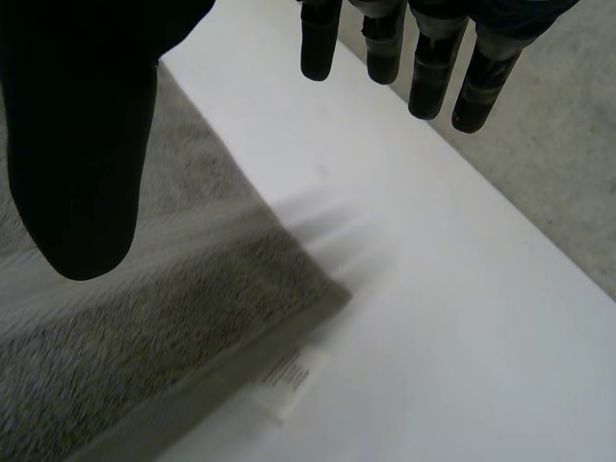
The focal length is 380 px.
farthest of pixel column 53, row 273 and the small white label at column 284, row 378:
small white label at column 284, row 378
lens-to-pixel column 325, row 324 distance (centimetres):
23.5
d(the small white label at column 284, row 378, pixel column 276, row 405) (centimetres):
1.5
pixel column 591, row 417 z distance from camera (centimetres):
32.3
